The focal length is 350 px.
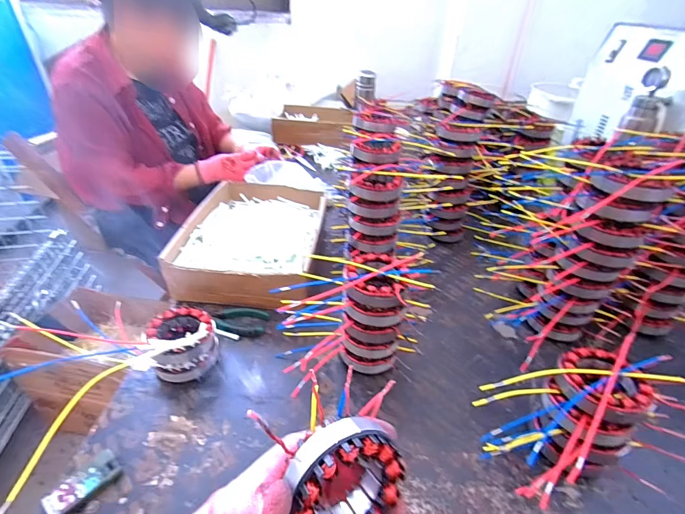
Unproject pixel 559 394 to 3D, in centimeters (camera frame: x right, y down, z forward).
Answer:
(24.5, 15.5, 39.8)

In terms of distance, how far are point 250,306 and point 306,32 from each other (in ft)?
5.410

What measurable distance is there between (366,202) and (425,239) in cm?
29.9

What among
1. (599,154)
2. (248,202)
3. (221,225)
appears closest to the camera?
(599,154)

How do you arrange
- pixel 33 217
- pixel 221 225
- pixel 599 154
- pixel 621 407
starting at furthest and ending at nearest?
pixel 33 217
pixel 221 225
pixel 599 154
pixel 621 407

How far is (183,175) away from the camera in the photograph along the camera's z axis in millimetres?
894

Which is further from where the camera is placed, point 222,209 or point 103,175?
point 103,175

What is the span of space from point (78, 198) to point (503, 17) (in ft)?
5.252

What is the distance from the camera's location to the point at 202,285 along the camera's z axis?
1.870 ft

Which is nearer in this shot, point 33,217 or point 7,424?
point 7,424

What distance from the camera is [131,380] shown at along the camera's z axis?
0.479 m

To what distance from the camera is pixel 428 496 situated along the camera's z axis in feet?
1.289

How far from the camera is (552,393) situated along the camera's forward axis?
15.81 inches

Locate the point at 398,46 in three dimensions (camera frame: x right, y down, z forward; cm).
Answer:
(26.4, -100.1, 167.3)

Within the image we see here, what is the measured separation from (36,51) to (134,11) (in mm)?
1438

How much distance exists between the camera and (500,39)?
140.0cm

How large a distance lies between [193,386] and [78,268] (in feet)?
3.045

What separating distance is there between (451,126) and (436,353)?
44.6cm

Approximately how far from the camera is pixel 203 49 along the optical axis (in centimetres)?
174.4

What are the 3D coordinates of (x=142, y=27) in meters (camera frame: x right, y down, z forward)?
(-0.467, -0.534, 0.821)

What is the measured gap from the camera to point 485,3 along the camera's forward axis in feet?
4.572

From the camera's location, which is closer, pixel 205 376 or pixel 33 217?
pixel 205 376

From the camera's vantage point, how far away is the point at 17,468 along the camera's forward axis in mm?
867
